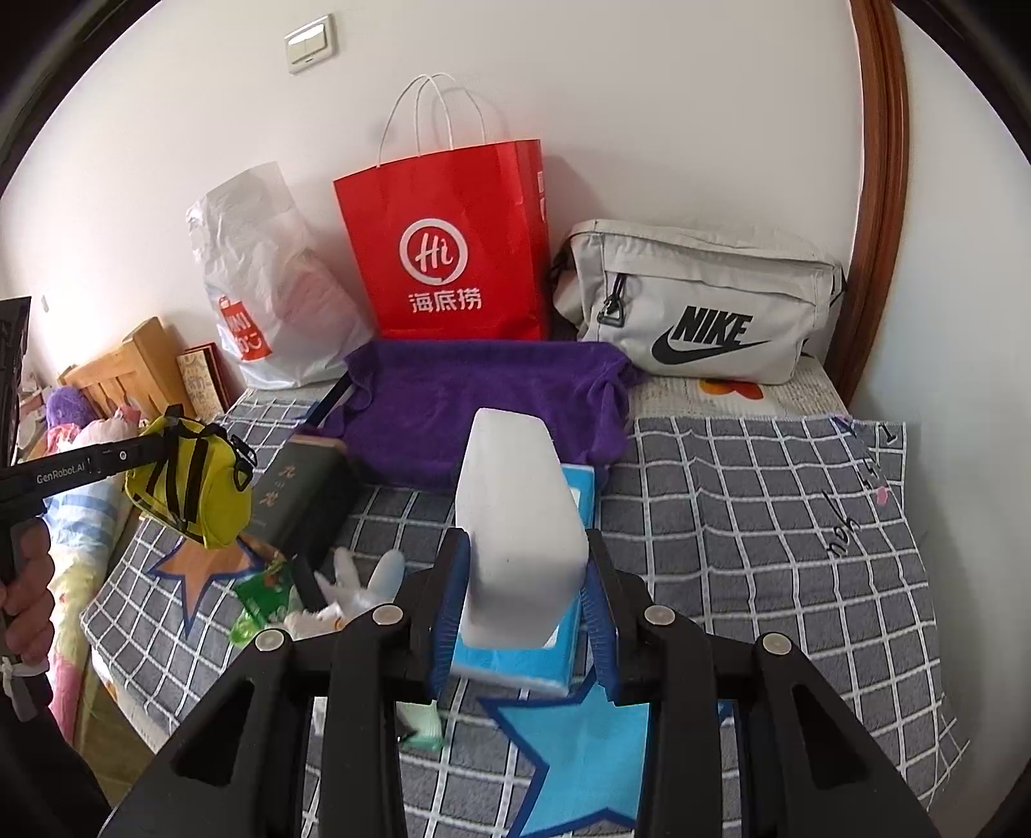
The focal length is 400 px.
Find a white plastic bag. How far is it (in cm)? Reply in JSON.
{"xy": [288, 321], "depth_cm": 42.1}
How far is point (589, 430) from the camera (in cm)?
38.7
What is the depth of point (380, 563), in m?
0.285
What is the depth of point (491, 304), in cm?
45.5
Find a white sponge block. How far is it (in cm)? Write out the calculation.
Location: (517, 513)
Edges: (465, 530), (582, 525)
Size in pixels = √((582 − 465)² + (530 − 525)²) = 117 px
Physical size ≈ 3.5 cm
Depth = focal length × physical size / size in pixels = 400 × 3.5 / 117 = 12.0 cm
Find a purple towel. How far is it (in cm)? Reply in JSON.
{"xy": [406, 420], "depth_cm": 43.7}
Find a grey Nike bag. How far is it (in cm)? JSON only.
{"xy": [714, 303], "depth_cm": 38.3}
